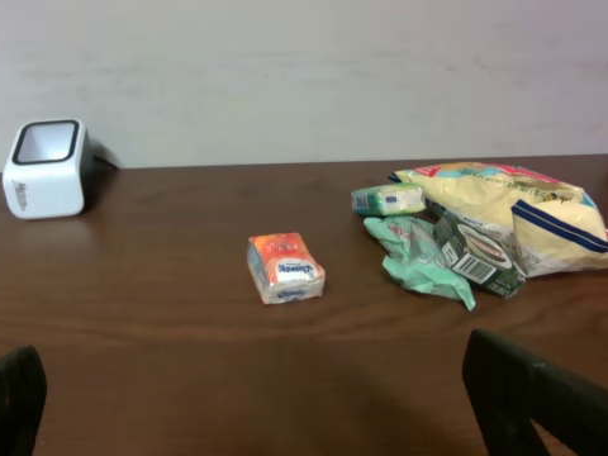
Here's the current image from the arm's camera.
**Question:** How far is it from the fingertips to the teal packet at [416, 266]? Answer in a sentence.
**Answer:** It measures 309 mm.

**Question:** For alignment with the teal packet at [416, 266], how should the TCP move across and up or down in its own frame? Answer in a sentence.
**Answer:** Aligning the claw with the teal packet at [416, 266] in the gripper's own frame takes 150 mm right and 112 mm down.

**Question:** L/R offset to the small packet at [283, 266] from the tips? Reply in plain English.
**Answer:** 32 mm right to line up with the small packet at [283, 266].

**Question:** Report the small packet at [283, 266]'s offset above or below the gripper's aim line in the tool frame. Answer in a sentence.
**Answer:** For the arm to point straight at the small packet at [283, 266], its up/down shift in the tool frame is 108 mm down.

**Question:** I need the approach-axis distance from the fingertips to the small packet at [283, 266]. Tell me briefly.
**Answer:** Approximately 238 mm.

